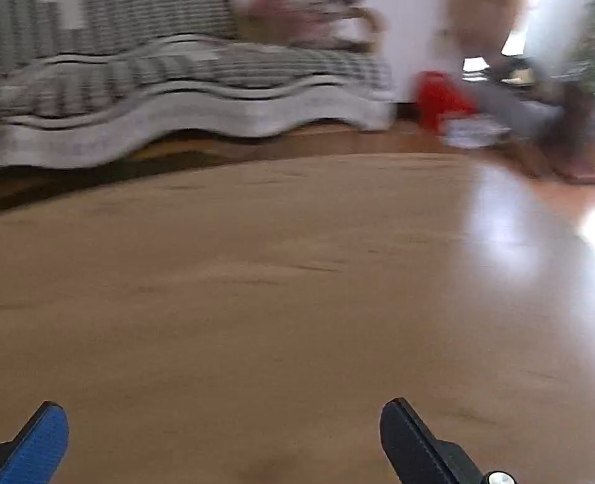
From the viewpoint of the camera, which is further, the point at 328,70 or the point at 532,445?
the point at 328,70

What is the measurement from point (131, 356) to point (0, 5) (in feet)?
4.75

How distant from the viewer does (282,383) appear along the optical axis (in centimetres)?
23.8

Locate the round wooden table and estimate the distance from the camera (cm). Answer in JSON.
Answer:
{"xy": [219, 296], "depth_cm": 29.7}

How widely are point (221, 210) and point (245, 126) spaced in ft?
2.09

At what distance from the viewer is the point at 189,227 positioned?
0.37 meters

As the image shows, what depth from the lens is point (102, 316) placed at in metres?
0.27

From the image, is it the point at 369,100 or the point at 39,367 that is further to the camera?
the point at 369,100

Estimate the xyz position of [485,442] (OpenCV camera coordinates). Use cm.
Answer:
(13.5, 12.6, 21.3)

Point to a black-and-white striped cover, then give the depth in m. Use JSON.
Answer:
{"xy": [168, 71], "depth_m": 0.858}

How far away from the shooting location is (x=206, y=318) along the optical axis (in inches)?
10.87

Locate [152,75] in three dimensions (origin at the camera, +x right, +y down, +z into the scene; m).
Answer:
(-0.333, -0.421, 0.839)

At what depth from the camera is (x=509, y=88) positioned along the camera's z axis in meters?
2.24

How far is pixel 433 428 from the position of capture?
22.0 cm

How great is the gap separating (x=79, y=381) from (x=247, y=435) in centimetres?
12.0

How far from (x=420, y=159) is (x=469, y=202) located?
0.12m

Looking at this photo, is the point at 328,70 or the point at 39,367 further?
the point at 328,70

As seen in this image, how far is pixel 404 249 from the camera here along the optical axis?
0.37 metres

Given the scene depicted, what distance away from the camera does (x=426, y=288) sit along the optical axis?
32.9cm
